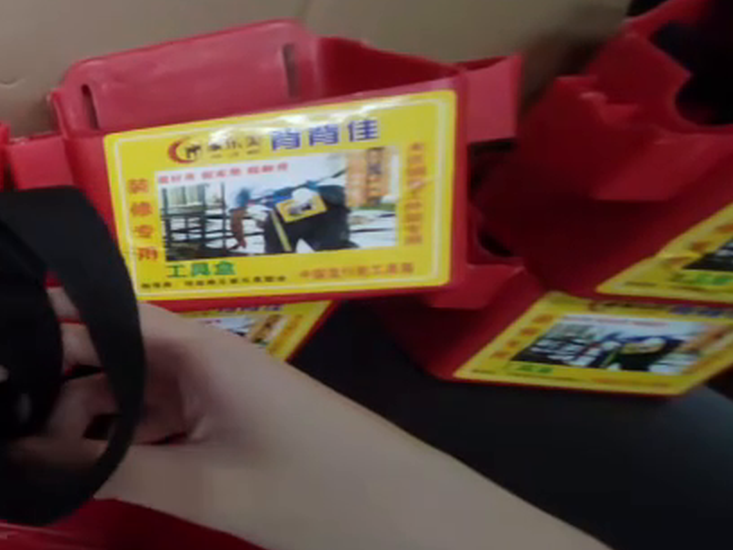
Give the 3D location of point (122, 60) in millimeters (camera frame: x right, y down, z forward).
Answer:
(-100, -160, 334)

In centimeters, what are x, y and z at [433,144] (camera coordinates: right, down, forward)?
(2.7, -6.7, 30.2)

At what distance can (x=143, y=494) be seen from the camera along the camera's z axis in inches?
5.97

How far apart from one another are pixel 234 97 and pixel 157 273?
15.5 centimetres

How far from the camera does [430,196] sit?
31.2 cm

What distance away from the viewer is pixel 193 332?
171 mm

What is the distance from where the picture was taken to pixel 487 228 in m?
0.493

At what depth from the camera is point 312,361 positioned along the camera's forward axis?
0.565 meters

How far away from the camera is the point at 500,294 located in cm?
48.7

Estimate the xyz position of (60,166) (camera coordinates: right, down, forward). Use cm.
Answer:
(-10.6, -6.2, 25.9)

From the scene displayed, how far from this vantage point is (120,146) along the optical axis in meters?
0.253

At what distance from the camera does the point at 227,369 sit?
0.539ft

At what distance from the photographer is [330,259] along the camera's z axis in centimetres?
31.0
